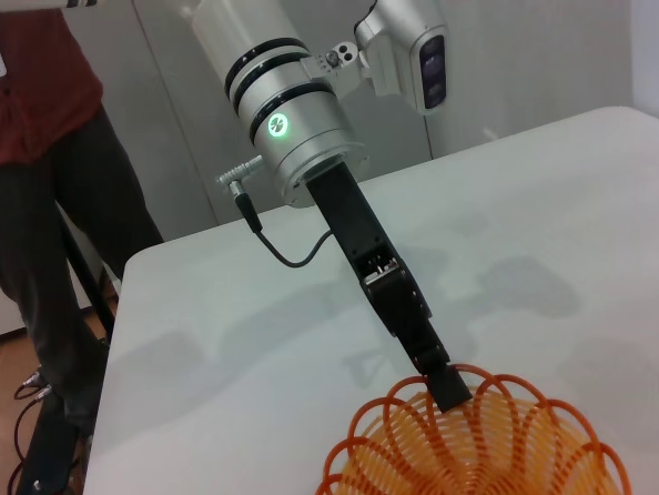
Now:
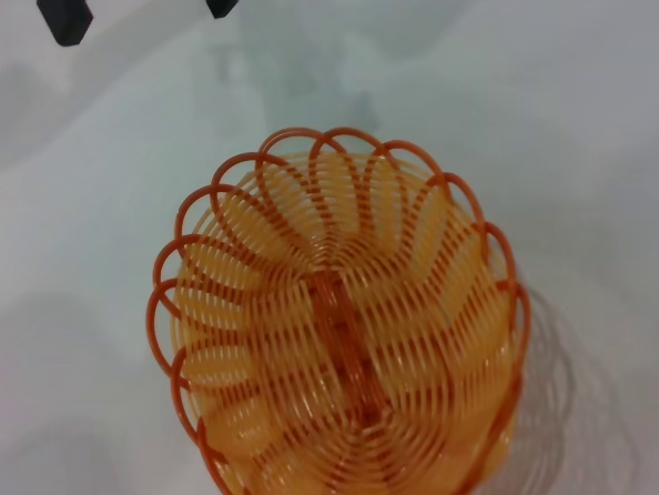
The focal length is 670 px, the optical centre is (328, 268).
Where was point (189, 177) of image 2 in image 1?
[336, 429]
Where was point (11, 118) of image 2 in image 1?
[189, 354]
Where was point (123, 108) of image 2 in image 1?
[285, 359]
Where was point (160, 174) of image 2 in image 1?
[310, 423]
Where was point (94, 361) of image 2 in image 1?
out of view
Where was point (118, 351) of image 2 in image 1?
out of view
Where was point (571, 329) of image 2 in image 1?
out of view
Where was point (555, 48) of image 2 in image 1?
out of view
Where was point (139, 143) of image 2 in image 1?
[295, 392]
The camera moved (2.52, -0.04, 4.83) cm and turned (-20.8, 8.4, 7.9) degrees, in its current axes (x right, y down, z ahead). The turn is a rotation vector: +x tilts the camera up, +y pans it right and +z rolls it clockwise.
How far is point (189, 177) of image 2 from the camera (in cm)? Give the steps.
In image 1: (336, 429)
Lens distortion: small
With the camera's turn undone = (336, 429) rotated by (20.8, -8.4, -7.9) degrees = (242, 187)
Parallax in x = 242 - 189 = 53 px
Pixels from centre = 242 - 328 = -86 px
Depth = (focal length * move right - pixels from centre * move ahead) / parallax = (670 * 2.52 - (-86) * 4.83) / 53 = (1688.4 - (-415.38)) / 53 = 2103.78 / 53 = 39.7 cm
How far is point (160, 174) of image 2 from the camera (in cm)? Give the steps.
In image 1: (310, 423)
Lens distortion: small
With the camera's turn undone = (310, 423) rotated by (20.8, -8.4, -7.9) degrees = (216, 185)
Parallax in x = 216 - 160 = 56 px
Pixels from centre = 216 - 328 = -112 px
Depth = (focal length * move right - pixels from centre * move ahead) / parallax = (670 * 2.52 - (-112) * 4.83) / 56 = (1688.4 - (-540.96)) / 56 = 2229.36 / 56 = 39.8 cm
